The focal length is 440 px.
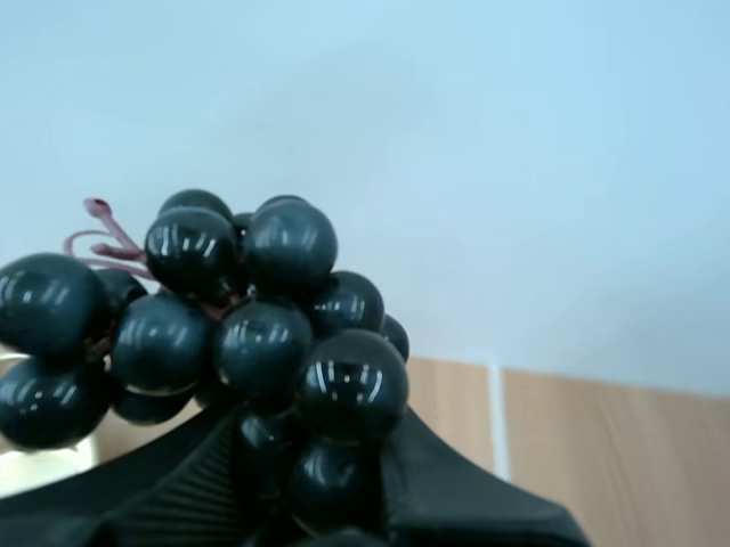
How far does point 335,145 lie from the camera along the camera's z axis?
28.3 cm

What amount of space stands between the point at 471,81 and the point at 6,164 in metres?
0.34

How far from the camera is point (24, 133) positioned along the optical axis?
304 millimetres

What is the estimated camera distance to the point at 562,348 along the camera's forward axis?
17.17 inches

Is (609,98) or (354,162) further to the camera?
(354,162)

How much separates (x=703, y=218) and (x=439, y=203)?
17.6cm

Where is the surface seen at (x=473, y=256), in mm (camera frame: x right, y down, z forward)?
(84, -17, 349)

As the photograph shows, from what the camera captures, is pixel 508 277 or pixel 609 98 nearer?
pixel 609 98

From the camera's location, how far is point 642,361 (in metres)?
0.44

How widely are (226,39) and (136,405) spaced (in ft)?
0.70

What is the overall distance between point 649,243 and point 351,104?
234 millimetres

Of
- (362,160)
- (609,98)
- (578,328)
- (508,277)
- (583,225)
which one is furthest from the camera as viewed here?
(578,328)

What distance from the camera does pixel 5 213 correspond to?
14.76 inches

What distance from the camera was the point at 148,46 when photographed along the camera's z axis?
24.5 cm

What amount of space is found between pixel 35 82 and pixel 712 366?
60.4 centimetres

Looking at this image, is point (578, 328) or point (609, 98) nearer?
point (609, 98)

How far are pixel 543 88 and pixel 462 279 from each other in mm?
172

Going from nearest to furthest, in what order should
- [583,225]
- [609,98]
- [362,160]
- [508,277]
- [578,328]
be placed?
[609,98], [362,160], [583,225], [508,277], [578,328]

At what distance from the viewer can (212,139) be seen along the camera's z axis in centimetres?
29.0

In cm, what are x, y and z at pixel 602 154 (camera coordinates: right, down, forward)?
(14.2, -7.5, 26.5)

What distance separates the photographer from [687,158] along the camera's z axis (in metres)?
0.26

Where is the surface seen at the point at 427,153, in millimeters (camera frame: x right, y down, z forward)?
(37, -79, 279)

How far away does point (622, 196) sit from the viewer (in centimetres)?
28.8
